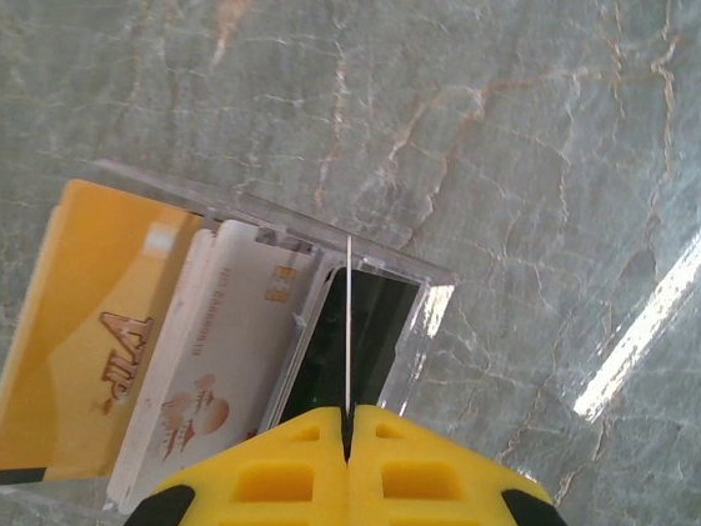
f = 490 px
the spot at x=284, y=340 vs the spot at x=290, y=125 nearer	the spot at x=284, y=340
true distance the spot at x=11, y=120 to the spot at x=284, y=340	5.9 inches
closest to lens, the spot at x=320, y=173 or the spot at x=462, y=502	the spot at x=462, y=502
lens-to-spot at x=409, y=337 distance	7.7 inches
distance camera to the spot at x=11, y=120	7.7 inches
